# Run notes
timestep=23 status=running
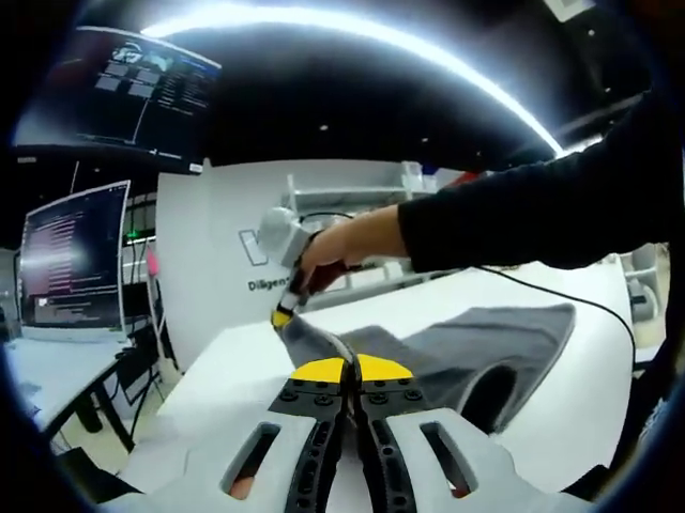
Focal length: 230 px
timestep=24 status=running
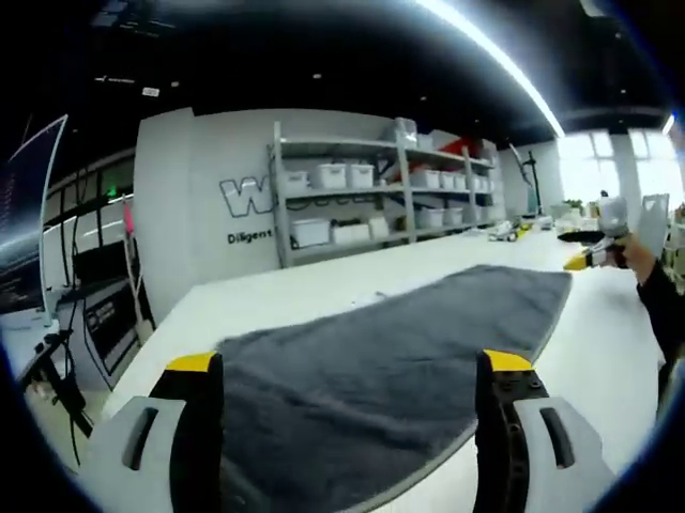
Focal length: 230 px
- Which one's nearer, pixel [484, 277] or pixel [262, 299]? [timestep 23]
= pixel [484, 277]
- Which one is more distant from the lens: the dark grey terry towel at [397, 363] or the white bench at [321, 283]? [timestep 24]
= white bench
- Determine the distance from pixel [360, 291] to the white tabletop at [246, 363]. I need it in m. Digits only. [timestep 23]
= 2.13
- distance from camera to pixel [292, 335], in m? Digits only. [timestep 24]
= 0.36
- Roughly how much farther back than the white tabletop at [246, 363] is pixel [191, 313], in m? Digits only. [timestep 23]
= 1.60
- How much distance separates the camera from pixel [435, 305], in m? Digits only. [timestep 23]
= 0.74
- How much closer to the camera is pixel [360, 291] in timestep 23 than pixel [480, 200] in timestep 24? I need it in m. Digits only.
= 1.29
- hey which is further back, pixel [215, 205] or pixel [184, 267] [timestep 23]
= pixel [215, 205]
